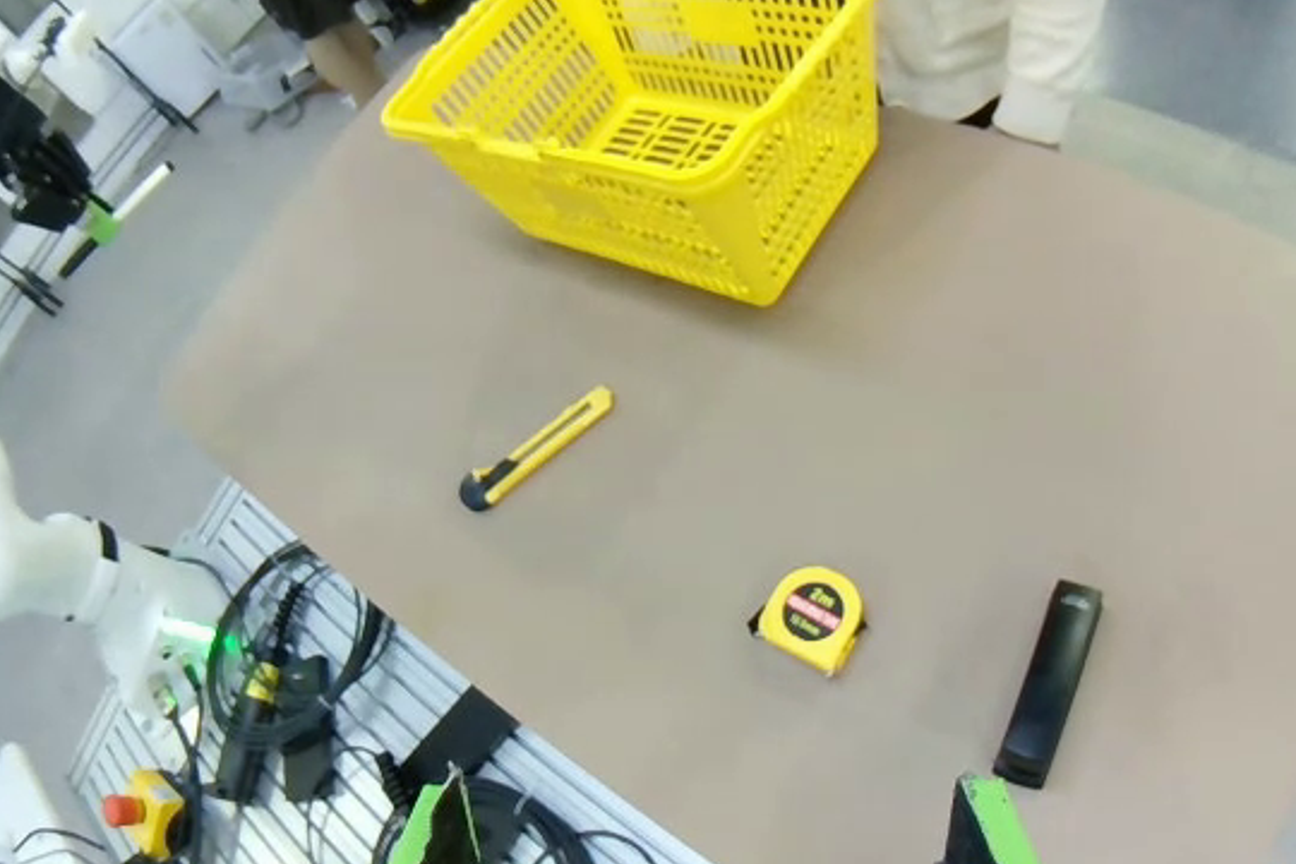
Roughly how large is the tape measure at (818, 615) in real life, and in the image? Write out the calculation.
Physical span ≈ 6.0 cm
Endpoints: (774, 590), (856, 637)
Apparent span = √((856 - 774)² + (637 - 590)²) = 95 px
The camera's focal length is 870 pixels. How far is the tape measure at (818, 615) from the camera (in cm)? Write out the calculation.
Distance from the camera = focal length · physical span / apparent span = 870 · 6.0 / 95 = 54.9 cm
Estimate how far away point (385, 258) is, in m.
0.849
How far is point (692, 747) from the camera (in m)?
0.552
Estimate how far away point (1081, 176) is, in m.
0.614
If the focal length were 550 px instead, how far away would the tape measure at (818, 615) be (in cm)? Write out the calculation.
Distance from the camera = focal length · physical span / apparent span = 550 · 6.0 / 95 = 34.7 cm
